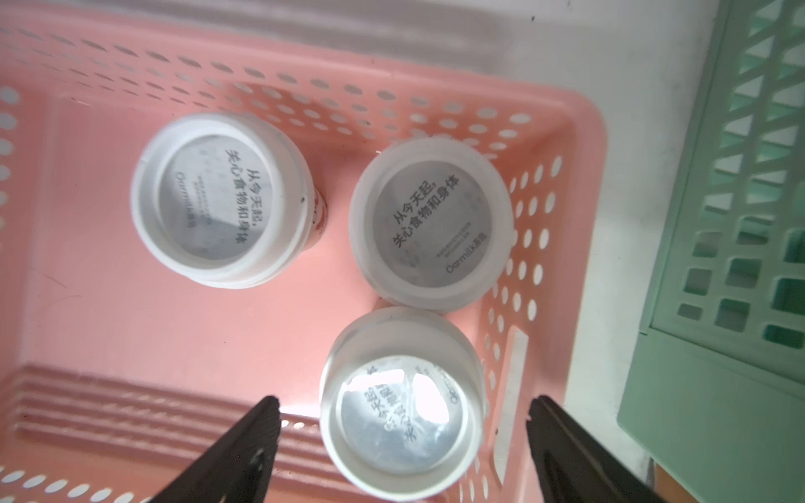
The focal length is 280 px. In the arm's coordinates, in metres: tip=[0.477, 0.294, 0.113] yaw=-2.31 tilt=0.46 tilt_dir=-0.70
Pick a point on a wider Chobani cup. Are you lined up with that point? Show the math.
Wider Chobani cup: pixel (230, 208)
Spot straight below the gripper: (405, 384)
Error right in the image ≈ -0.073 m
Error up in the image ≈ 0.066 m
Image right, in the arm's axes = (cos(yaw), sin(yaw)) = (cos(-2.31), sin(-2.31)) = (-0.674, -0.739)
Image up, in the arm's axes = (-sin(yaw), cos(yaw)) = (0.739, -0.674)
Move = error right · image right + error up · image up = -0.073 · (-0.674, -0.739) + 0.066 · (0.739, -0.674) = (0.098, 0.009) m
New position = tip + move = (0.477, 0.294) + (0.098, 0.009) = (0.575, 0.303) m
Distance to move = √(0.098² + 0.009²) = 0.098 m
Lined up (within 0.02 m)? 0.098 ≥ 0.02, so no
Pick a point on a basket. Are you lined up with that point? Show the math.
Basket: pixel (138, 357)
Spot straight below the gripper: (405, 384)
Error right in the image ≈ -0.187 m
Error up in the image ≈ -0.022 m, after correcting for the viewing angle (in raw pixels, the point is above the landing spot)
Image right, in the arm's axes = (cos(yaw), sin(yaw)) = (cos(-2.31), sin(-2.31)) = (-0.674, -0.739)
Image up, in the arm's axes = (-sin(yaw), cos(yaw)) = (0.739, -0.674)
Move = error right · image right + error up · image up = -0.187 · (-0.674, -0.739) + (-0.022) · (0.739, -0.674) = (0.110, 0.153) m
New position = tip + move = (0.477, 0.294) + (0.110, 0.153) = (0.587, 0.447) m
Distance to move = √(0.110² + 0.153²) = 0.188 m
Lined up (within 0.02 m)? 0.188 ≥ 0.02, so no
